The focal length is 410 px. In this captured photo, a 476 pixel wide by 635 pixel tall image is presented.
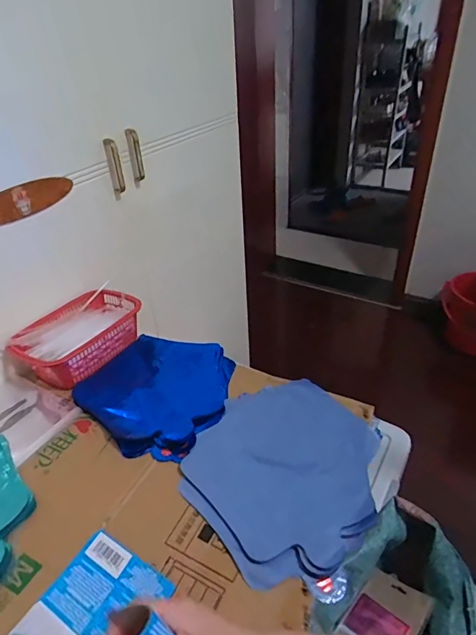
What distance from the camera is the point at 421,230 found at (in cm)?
206.8

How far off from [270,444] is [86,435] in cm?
27.4

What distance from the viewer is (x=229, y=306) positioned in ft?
5.01

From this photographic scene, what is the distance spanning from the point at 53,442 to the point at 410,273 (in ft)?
8.21

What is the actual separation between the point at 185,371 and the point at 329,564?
37.0cm

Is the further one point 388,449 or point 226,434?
point 388,449

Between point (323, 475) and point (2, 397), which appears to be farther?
point (2, 397)

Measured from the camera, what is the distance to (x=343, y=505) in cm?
50.6

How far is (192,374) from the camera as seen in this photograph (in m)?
0.70

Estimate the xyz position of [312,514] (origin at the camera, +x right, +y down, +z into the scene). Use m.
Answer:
(0.091, 0.240, 0.504)

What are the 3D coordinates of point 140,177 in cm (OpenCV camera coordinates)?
(-20.7, -29.6, 87.6)

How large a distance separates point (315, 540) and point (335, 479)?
8.7cm

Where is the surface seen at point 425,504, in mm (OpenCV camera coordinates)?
(647, 645, 1421)

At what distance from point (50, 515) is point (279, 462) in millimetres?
303

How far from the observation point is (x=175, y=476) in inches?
21.44

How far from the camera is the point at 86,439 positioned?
0.61m

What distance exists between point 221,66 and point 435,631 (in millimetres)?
1251

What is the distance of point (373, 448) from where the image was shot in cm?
57.2

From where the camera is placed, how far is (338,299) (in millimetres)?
2707

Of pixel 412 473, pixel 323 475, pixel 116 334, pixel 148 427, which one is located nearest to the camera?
pixel 323 475

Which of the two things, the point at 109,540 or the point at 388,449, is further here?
the point at 388,449

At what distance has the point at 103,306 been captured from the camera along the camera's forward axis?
32.84 inches

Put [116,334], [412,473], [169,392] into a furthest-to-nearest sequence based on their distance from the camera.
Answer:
[412,473], [116,334], [169,392]
